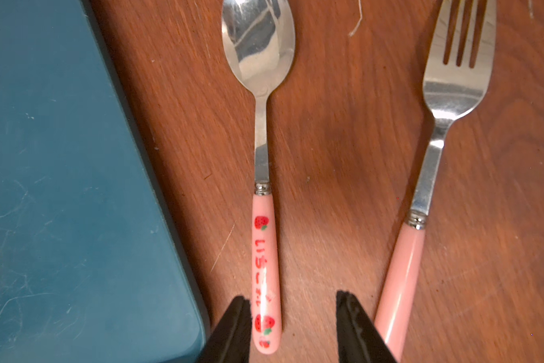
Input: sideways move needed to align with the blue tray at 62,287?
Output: Left: 14.8 cm.
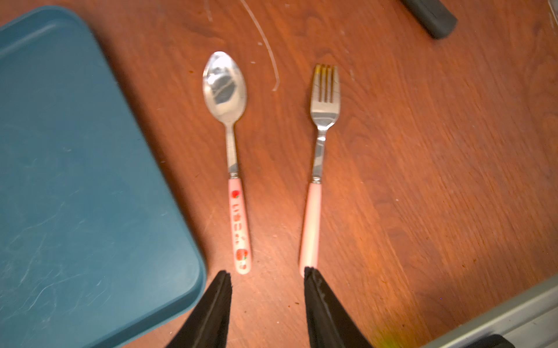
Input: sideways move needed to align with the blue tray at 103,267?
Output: Left: 15.2 cm.
